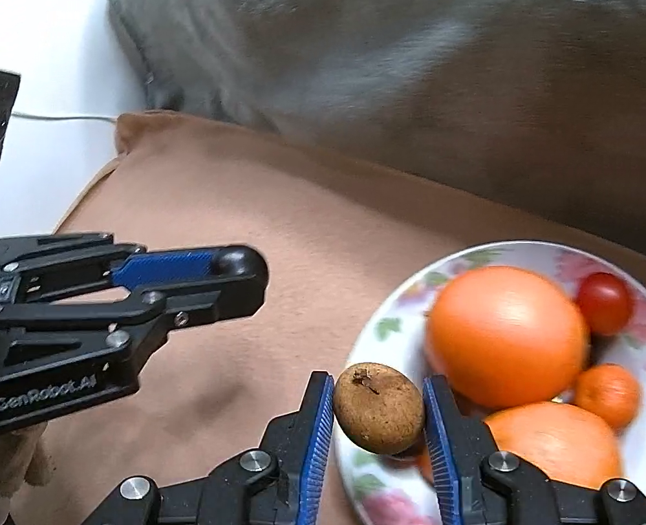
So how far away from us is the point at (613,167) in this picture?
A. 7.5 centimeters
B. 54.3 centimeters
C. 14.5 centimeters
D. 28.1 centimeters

C

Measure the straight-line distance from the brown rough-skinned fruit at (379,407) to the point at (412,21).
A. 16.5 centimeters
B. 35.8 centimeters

A

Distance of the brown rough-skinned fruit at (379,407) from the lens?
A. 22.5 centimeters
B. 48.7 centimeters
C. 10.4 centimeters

C

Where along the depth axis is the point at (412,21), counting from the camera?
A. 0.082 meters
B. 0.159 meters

B

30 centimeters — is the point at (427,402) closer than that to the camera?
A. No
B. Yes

B

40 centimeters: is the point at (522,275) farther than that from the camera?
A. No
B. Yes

A

